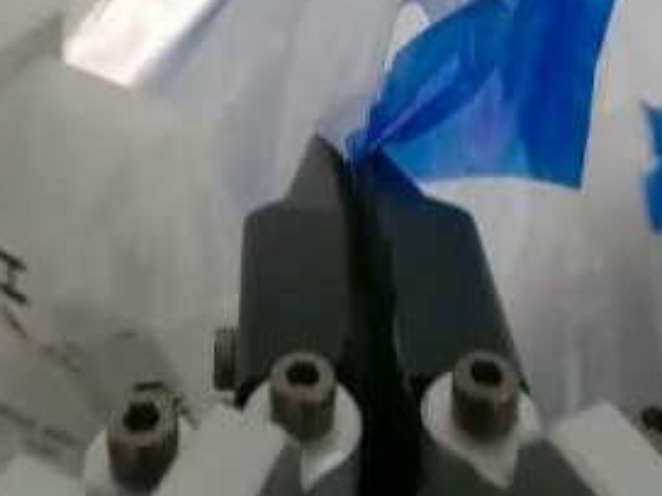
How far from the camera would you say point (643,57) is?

Point (643,57) sits about 64.8 centimetres away.

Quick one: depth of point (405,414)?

9.6 centimetres or so.

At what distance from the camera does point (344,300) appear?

Close to 10.6 centimetres.

